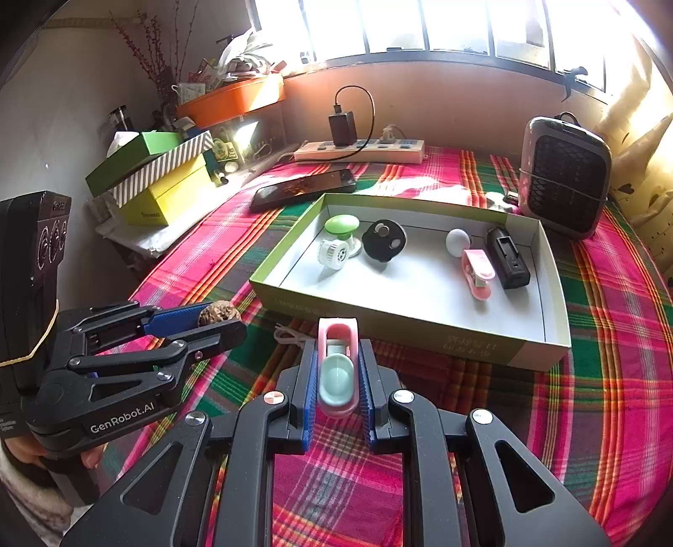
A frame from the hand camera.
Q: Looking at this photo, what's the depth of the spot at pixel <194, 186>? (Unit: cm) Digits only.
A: 45.3
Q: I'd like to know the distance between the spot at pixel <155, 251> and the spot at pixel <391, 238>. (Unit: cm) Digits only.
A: 39.5
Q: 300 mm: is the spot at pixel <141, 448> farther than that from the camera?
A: no
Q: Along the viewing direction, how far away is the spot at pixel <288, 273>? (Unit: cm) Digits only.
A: 24.6
